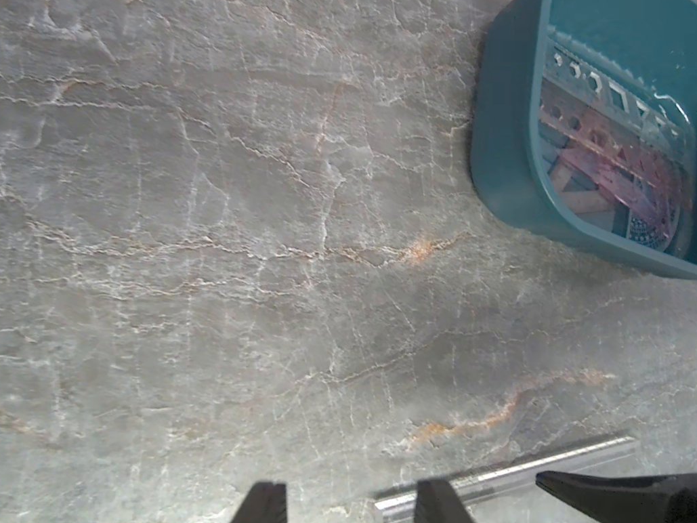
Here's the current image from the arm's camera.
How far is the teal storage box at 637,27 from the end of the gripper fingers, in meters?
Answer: Approximately 0.355 meters.
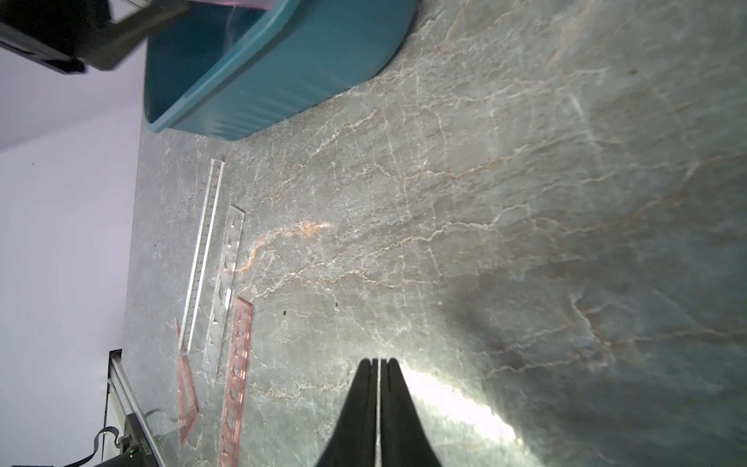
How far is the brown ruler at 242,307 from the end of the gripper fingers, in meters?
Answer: Approximately 0.177 meters.
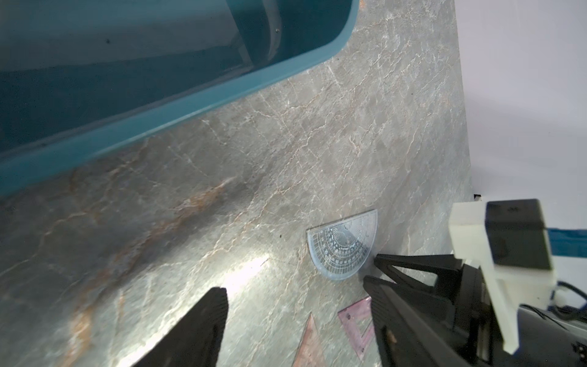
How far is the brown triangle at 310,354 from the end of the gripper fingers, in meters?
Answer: Approximately 0.129 meters.
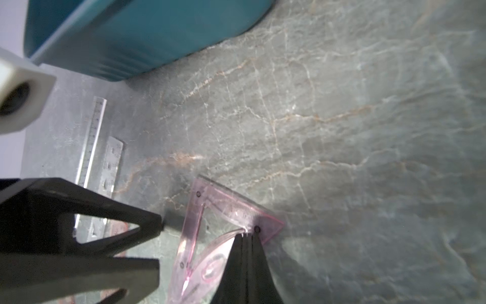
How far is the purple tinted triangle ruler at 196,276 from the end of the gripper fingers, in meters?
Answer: Approximately 0.054 meters.
